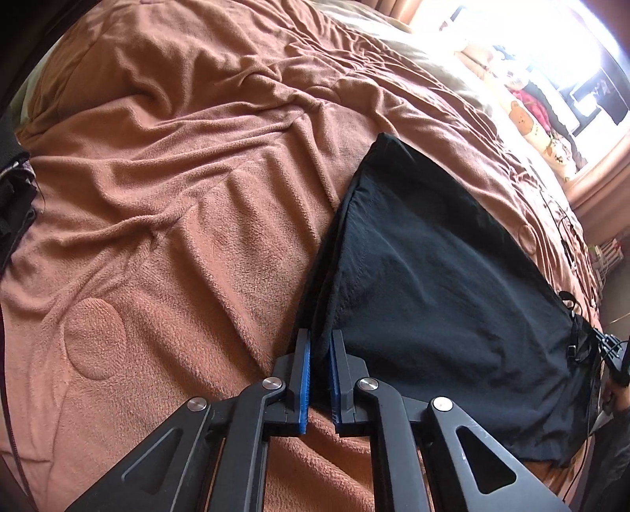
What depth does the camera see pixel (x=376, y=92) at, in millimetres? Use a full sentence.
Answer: From the lens, pixel (x=376, y=92) is about 251 mm away.
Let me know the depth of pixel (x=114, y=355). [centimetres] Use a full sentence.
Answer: From the viewpoint of this photo, pixel (x=114, y=355) is 9.5 cm away.
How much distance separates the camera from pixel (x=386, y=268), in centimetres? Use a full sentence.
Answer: In this image, the depth of pixel (x=386, y=268) is roughly 16.7 cm.
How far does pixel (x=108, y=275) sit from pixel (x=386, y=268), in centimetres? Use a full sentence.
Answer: The direct distance between pixel (x=386, y=268) and pixel (x=108, y=275) works out to 18.8 cm.
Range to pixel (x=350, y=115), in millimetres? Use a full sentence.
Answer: Pixel (x=350, y=115) lies at roughly 244 mm from the camera.
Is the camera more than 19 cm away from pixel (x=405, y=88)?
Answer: yes
